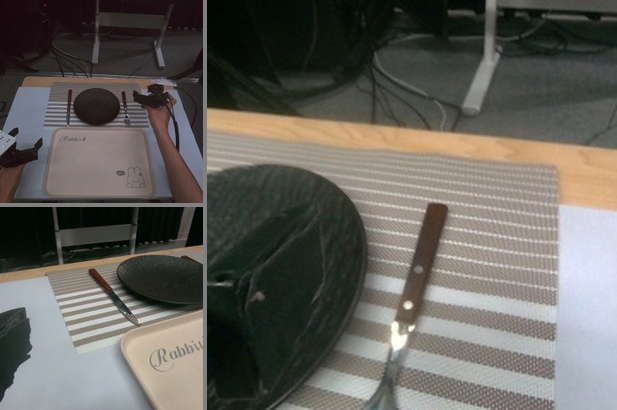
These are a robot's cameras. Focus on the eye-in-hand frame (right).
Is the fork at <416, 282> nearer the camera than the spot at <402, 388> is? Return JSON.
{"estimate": false}
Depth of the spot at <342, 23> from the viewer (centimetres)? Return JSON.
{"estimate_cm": 146.7}
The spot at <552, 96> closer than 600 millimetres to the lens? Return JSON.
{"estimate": false}
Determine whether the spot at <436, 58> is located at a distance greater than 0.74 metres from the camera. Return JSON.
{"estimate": true}
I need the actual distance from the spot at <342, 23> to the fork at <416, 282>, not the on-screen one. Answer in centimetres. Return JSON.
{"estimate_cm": 146.4}
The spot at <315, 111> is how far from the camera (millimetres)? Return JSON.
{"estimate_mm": 1537}
